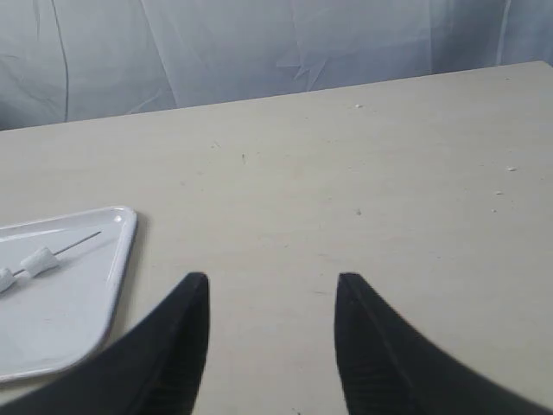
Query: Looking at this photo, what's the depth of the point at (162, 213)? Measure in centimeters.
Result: About 46.6 cm.
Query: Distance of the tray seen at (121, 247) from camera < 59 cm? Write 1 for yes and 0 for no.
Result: 1
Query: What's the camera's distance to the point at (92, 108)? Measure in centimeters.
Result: Looks like 85.5 cm.
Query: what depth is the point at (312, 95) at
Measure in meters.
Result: The point at (312, 95) sits about 0.666 m away.
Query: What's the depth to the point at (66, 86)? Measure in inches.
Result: Roughly 32.6 in.
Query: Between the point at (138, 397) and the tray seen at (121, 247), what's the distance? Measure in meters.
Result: approx 0.381 m
